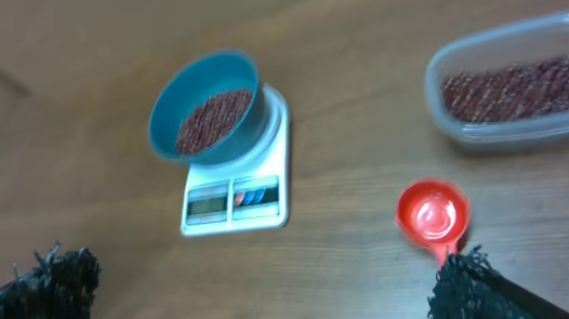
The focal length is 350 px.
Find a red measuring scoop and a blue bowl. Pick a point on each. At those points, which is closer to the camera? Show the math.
Red measuring scoop: at (433, 212), depth ≈ 33.7 cm
Blue bowl: at (222, 72), depth ≈ 51.1 cm
Comparison: 33.7 < 51.1
Closer: red measuring scoop
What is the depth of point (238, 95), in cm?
51.1
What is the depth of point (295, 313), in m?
0.368
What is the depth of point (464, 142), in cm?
34.2
